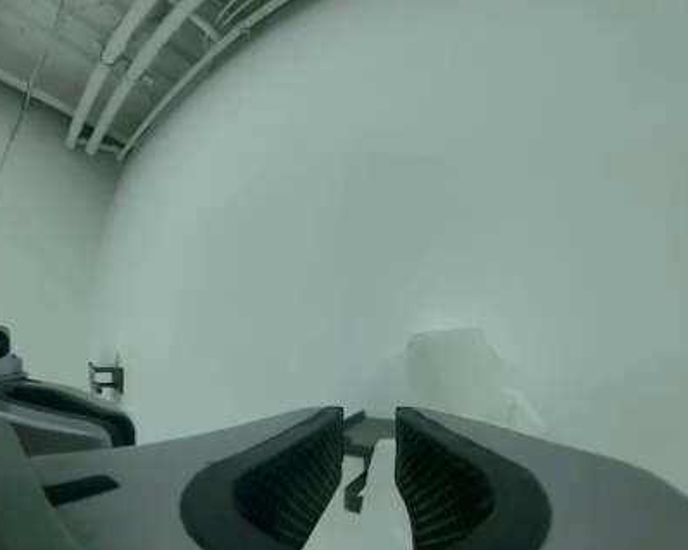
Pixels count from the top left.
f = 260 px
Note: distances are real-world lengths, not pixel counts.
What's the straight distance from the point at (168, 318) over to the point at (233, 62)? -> around 44.7 in
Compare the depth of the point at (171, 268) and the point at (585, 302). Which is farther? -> the point at (171, 268)
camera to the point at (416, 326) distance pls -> around 12.2 in
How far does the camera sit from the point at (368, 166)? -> around 16.2 in
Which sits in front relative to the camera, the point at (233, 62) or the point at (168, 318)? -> the point at (168, 318)
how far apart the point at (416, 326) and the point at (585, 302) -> around 7.8 in
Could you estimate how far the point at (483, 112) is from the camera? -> around 13.0 in
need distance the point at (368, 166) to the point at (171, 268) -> around 24.8 in
